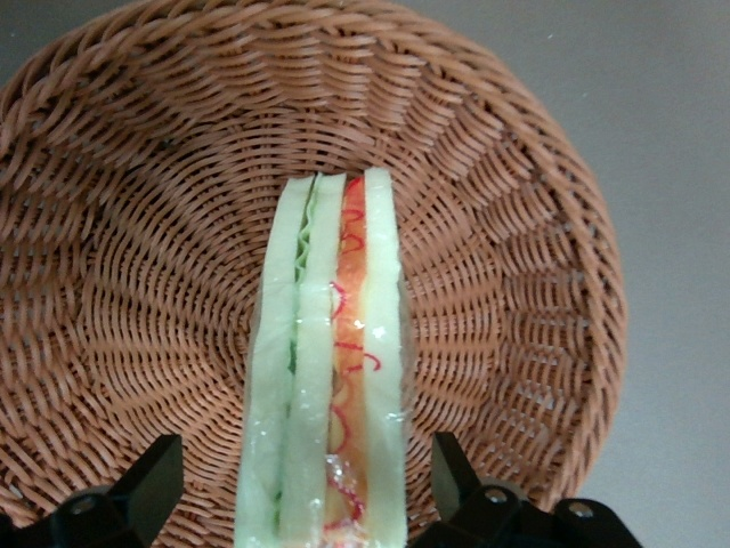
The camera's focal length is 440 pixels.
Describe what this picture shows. A sandwich in clear plastic wrap lies in a round brown wicker basket on a grey surface, with two black gripper fingers at the bottom edge.
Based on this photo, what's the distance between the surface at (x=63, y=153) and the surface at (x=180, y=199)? 1.9 inches
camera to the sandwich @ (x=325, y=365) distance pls 5.5 inches
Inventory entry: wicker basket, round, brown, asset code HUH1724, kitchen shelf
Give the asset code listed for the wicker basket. The asset code is HUH1724.
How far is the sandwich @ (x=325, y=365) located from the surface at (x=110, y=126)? 5.6 inches
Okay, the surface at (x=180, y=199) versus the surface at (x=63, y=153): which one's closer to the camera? The surface at (x=63, y=153)
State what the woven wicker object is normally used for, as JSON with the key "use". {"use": "holding or carrying items"}
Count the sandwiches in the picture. One sandwich
